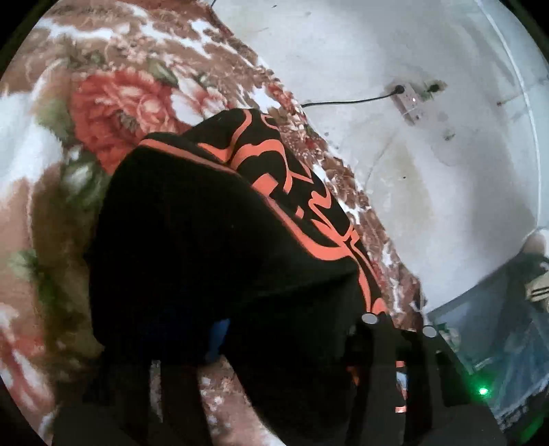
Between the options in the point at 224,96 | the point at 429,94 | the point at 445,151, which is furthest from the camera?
the point at 445,151

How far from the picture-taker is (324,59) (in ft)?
1.89

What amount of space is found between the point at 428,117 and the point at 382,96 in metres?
0.21

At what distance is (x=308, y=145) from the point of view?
24.37 inches

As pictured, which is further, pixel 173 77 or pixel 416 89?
pixel 416 89

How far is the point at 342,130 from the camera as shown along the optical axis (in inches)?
27.42

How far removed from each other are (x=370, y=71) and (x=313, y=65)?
211 mm

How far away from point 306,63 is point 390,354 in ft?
2.75

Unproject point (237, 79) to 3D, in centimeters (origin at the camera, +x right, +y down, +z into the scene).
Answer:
(-9.6, -35.6, 40.9)

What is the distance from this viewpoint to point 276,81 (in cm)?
60.8

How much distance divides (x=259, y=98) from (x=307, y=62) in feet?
1.12

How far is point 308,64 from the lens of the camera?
1.952 ft

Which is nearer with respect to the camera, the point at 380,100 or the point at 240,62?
the point at 240,62

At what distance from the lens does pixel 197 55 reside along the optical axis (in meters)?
0.29

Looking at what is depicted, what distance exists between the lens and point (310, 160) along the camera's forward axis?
55.9 centimetres

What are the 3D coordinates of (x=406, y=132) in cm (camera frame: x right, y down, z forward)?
(49.3, -36.5, 64.1)

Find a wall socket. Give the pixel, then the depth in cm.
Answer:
(408, 103), 56.4 cm

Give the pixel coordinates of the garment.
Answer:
(206, 223)

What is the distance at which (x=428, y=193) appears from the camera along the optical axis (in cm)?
72.9
